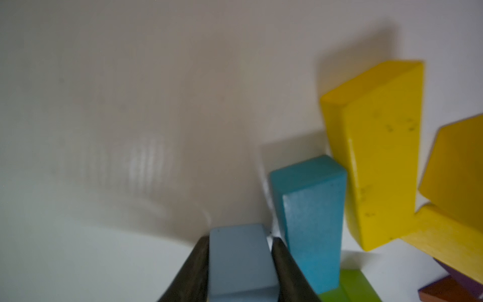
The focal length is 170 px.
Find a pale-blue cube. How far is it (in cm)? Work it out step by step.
Position in the image: (240, 261)
Edges: (208, 262), (273, 262)
Apparent size = 273 - 208 = 65 px
Real size ≈ 2.9 cm
Distance from the camera = focal length · real size / apparent size = 170 · 2.9 / 65 = 7.6 cm
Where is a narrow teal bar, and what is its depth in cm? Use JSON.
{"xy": [313, 222], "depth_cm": 7.7}
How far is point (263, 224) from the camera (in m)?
0.10
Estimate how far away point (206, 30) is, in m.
0.05
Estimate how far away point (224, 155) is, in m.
0.07
